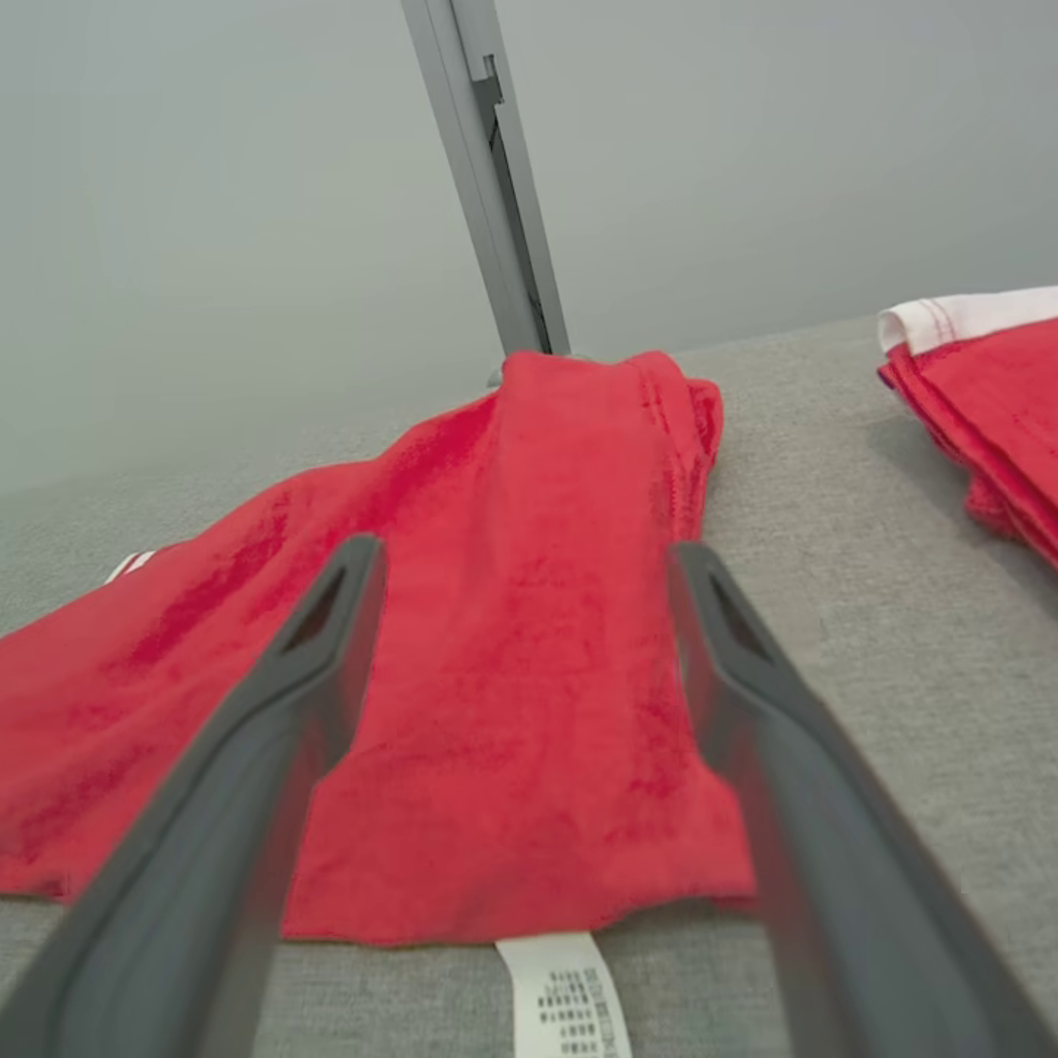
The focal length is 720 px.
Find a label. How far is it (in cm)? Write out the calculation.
Location: (567, 1011)
Endpoints: (514, 1007), (614, 991)
Apparent span = √((614 − 514)² + (1007 − 991)²) = 101 px
Real span ≈ 2.2 cm
Depth = focal length × real span ÷ apparent span = 720 × 2.2 ÷ 101 = 15.7 cm
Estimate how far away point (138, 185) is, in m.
0.631
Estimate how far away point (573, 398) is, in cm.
27.3
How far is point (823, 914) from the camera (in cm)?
6.1
